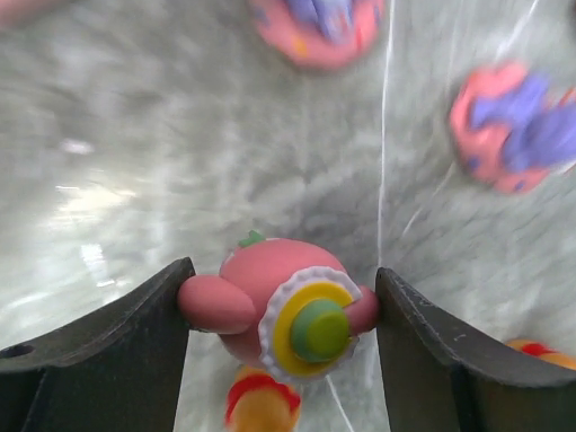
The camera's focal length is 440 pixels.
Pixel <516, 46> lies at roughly 23.1cm from the camera.
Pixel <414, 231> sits 22.1cm from the camera.
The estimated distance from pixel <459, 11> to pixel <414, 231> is 11.6cm.
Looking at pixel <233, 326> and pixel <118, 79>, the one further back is pixel <118, 79>.
